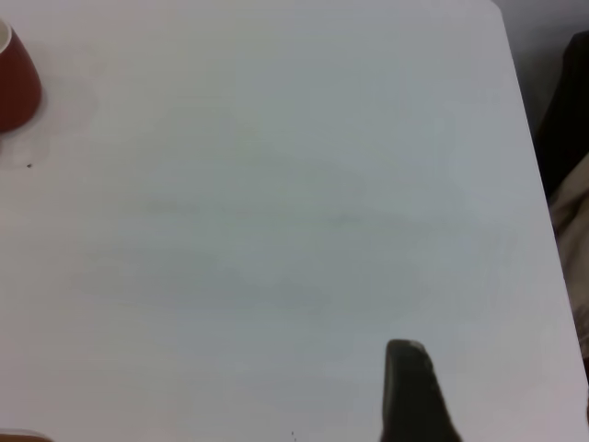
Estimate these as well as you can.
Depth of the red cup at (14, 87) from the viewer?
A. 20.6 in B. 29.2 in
A

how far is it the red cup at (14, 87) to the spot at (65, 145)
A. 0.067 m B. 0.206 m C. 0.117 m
A

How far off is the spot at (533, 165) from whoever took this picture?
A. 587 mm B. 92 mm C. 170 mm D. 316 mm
A

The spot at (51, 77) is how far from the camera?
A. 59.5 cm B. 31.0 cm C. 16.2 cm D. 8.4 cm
A

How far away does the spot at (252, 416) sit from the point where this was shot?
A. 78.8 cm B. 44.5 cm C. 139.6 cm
B

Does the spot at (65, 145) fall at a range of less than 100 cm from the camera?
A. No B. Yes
B

